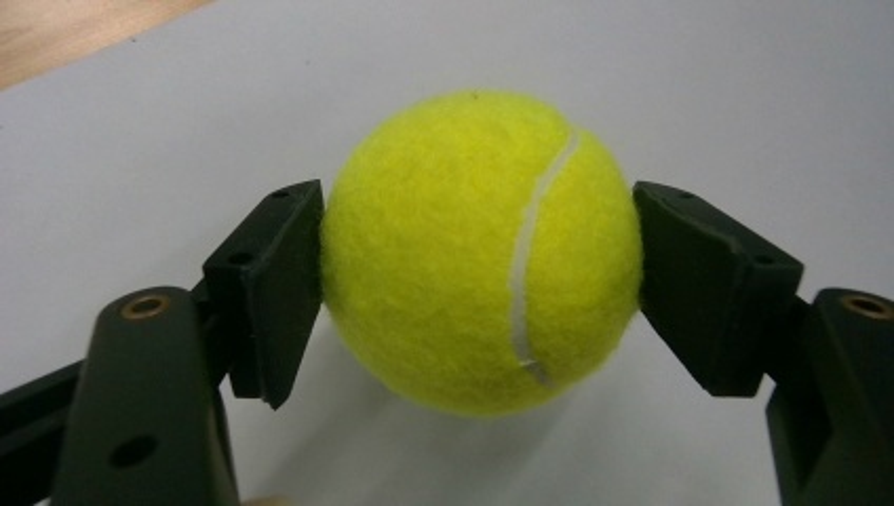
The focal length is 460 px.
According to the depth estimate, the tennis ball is 8.0cm from the camera.
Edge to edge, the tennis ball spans 6.6cm.
